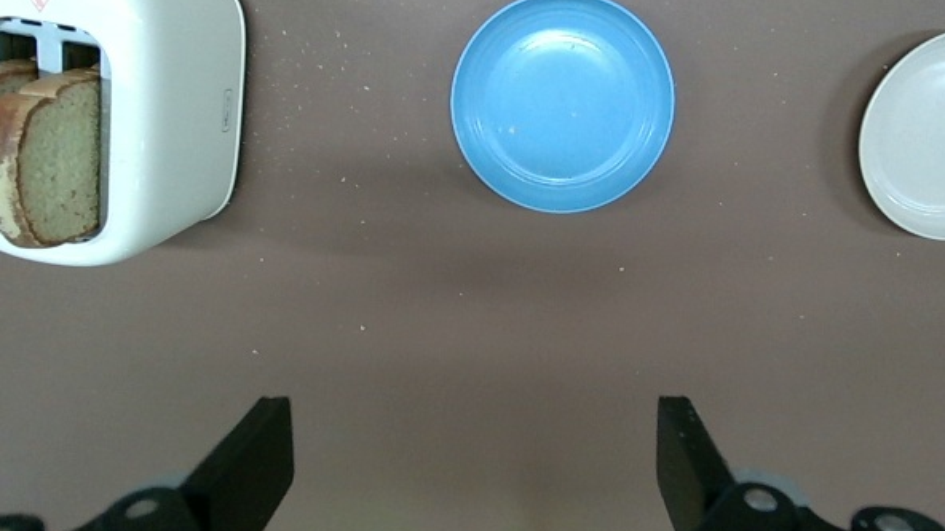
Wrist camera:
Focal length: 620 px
1. Which way should I slide the crop box to centre the toaster, left or right?
Left.
2. Nudging the toaster sideways with fingers on its left side in the camera's view: toward the gripper or away from the gripper?
Toward the gripper.
